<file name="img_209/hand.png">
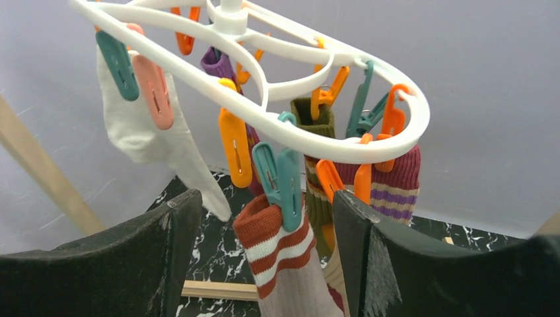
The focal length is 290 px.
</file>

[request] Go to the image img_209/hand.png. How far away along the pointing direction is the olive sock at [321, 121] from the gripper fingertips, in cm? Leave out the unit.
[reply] 10.7
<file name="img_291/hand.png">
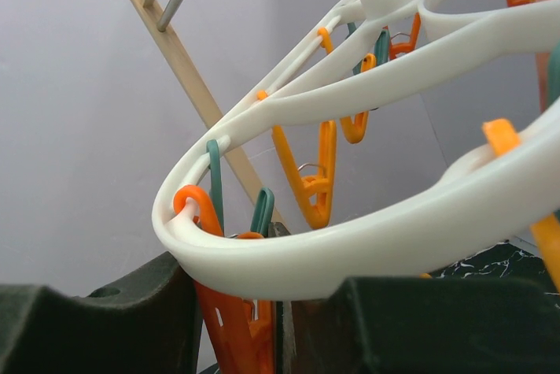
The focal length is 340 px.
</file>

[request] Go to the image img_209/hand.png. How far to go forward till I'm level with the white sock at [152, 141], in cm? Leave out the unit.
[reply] 14.6
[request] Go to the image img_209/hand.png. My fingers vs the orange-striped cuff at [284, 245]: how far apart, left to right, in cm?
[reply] right by 1.0
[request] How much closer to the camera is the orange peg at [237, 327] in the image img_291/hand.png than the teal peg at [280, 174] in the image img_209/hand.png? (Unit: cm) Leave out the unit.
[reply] 7.2
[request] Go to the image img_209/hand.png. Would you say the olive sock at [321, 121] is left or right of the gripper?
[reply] right
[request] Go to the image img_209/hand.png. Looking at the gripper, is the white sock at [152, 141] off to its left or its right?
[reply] left
